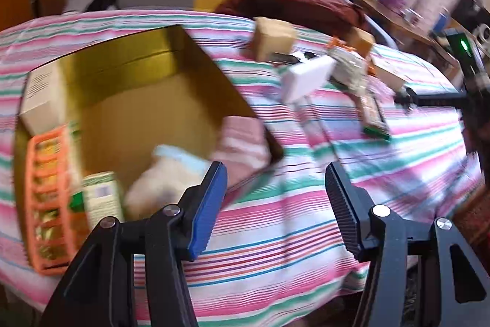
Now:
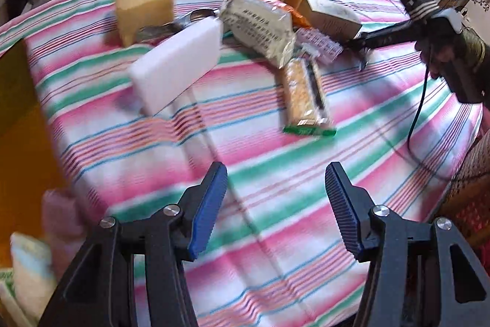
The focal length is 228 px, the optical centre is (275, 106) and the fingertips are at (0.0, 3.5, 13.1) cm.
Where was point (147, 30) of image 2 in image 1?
[275, 55]
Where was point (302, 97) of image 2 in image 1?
[372, 113]
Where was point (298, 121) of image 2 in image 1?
[371, 125]
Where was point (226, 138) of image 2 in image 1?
[330, 126]
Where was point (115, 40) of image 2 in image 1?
[249, 55]
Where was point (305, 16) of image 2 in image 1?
[374, 68]
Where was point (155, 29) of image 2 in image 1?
[280, 56]
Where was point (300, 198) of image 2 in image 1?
[372, 166]
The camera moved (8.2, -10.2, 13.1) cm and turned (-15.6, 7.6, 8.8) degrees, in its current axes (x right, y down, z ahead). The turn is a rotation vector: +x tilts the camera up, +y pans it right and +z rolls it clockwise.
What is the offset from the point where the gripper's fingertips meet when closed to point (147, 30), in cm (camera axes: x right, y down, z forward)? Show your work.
Match in image 1: (275, 55)
Lens distortion: too large to triangulate
Depth ≈ 23.1 cm
Right of the camera ≈ -15.4 cm
Down from the camera ≈ -9.1 cm
From the fingertips = (right, down, depth) - fingertips = (-15.4, -9.1, 23.1) - (0.0, 3.5, 13.1) = (-15.4, -12.6, 10.0) cm
Would the fingertips close on that exact spot? no
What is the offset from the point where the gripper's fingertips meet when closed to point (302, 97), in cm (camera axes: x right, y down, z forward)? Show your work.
Match in image 1: (372, 113)
Lens distortion: small
Without the rotation = (372, 113) rotated by (15.6, -7.6, -8.8) degrees = (336, 38)
Shift in y = 38 - 97 = -59 px
Pixels from centre = 38 - 106 = -68 px
Depth = (focal length × move down - pixels from centre × move ahead) / shift = (228 × (-10.2) - (-68) × 13.1) / (-59) = (-2325.6 - (-890.8)) / (-59) = -1434.8 / (-59) = 24.3 cm
Right of the camera = (x - centre x) × depth / focal length = (302 - 275) × 24.3 / 228 = 2.9 cm
Down from the camera = (y - centre y) × depth / focal length = (97 - 106) × 24.3 / 228 = -1.0 cm
From the fingertips = (right, down, depth) - fingertips = (2.9, -1.0, 24.3) - (0.0, 3.5, 13.1) = (2.9, -4.5, 11.2) cm
Would the fingertips close on that exact spot? no
